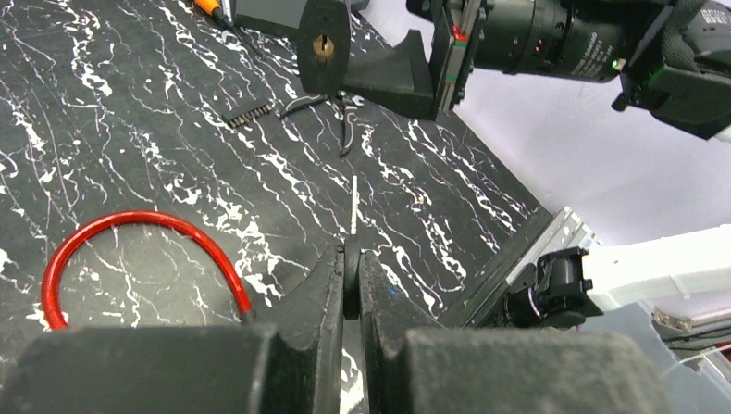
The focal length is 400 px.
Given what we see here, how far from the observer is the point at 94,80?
1.692ft

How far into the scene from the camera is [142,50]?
571 millimetres

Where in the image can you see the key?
[353, 204]

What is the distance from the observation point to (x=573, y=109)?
69.0cm

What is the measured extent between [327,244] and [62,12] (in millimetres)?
494

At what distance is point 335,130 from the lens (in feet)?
2.115

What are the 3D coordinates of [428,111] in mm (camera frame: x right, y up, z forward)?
(43, 64, 271)

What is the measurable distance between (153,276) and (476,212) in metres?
0.495

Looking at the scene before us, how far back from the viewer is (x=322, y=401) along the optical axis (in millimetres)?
59

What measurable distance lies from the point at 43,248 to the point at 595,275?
602 millimetres

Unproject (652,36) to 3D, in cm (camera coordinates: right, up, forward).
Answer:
(18.0, 10.7, 25.2)

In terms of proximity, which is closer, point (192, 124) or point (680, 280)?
point (680, 280)

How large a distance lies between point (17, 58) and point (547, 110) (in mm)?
795

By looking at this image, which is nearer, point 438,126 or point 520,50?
point 520,50

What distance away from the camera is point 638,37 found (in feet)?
0.838

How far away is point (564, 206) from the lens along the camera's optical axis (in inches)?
30.78

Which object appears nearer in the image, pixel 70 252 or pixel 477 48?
pixel 477 48

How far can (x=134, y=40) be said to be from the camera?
0.574m
